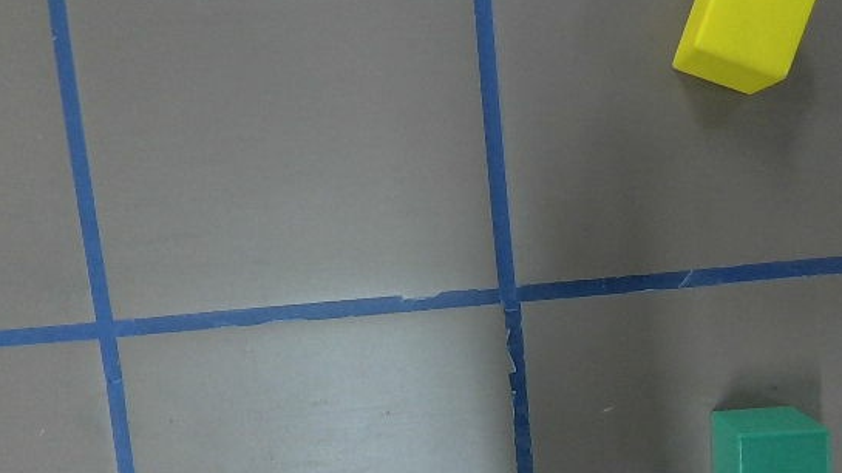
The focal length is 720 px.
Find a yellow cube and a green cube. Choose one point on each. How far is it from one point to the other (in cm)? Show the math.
Yellow cube: pixel (746, 20), depth ≈ 35.2 cm
Green cube: pixel (776, 462), depth ≈ 37.5 cm
Difference across the image ≈ 22.4 cm
Depth difference = 37.5 − 35.2 = 2.3 cm
Distance = √(difference across the image² + depth difference²) = √(22.4² + 2.3²) = 22.5 cm
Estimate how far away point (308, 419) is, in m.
0.427
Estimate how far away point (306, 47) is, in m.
0.402
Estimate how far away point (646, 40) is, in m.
0.400
